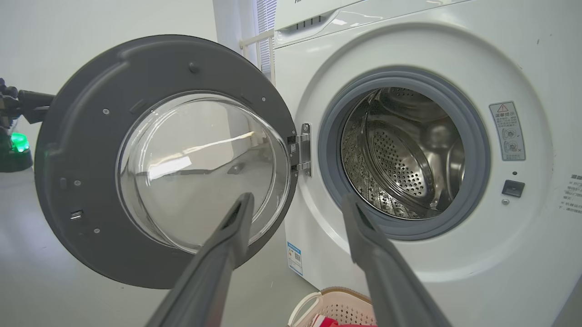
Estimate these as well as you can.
What distance separates the hinge seen at (x=303, y=150) from the camera? No need to be exact. -> 23 in.
Depth estimate for the spot at pixel (x=412, y=25), please. No need to be exact. -> 13 in.
What's the range from the camera to the spot at pixel (x=158, y=240)? No need to be exact. -> 16 in.
Which of these two is further from the camera: the spot at pixel (x=408, y=245), the spot at pixel (x=167, y=177)? -> The spot at pixel (x=408, y=245).
